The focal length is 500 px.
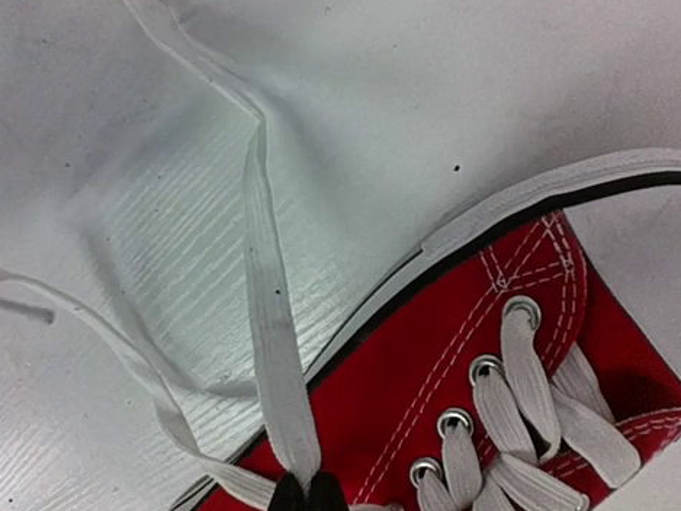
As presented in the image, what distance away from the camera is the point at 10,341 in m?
0.183

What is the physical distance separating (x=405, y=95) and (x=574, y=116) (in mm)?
53

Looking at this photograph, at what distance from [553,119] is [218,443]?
0.158 meters

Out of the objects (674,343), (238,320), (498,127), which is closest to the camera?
(674,343)

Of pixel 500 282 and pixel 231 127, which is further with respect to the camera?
pixel 231 127

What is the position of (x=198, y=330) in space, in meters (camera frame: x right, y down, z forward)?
(-0.049, 0.026, 0.166)

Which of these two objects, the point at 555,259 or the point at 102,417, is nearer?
the point at 555,259

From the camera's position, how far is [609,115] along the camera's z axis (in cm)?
13.6

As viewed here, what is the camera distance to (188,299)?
0.542 feet

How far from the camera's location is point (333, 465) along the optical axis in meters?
0.131

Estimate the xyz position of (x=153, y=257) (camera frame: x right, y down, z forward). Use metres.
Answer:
(-0.065, 0.001, 0.166)

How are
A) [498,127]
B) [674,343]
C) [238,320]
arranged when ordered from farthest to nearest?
[238,320] > [498,127] > [674,343]

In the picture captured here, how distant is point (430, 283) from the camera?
12.4 centimetres

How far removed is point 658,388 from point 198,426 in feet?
0.489

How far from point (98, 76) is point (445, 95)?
12.3cm

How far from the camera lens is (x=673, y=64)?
0.427 feet

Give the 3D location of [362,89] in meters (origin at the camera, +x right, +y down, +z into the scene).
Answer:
(0.007, -0.051, 0.148)

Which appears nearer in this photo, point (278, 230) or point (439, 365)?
point (439, 365)

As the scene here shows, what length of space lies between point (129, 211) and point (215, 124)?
0.044m

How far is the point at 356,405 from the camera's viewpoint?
0.129 m

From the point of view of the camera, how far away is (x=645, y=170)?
10.4cm

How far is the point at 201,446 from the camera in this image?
0.172 meters
